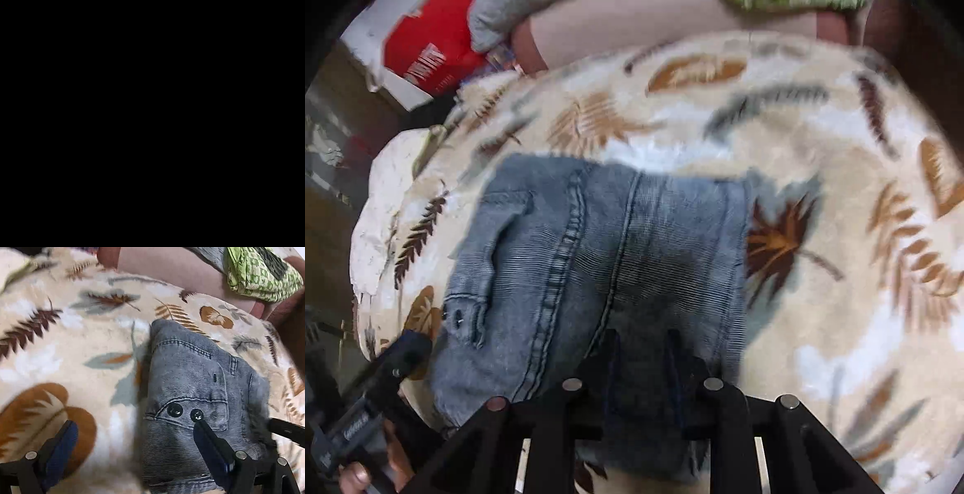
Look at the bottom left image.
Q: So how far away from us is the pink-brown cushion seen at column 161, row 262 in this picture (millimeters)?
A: 527 mm
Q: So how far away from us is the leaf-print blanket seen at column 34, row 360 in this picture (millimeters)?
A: 180 mm
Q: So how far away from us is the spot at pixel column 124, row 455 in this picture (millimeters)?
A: 148 mm
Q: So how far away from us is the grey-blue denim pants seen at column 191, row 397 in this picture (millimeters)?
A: 164 mm
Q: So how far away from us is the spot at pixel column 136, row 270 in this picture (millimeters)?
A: 543 mm
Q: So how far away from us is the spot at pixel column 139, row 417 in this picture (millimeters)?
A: 181 mm
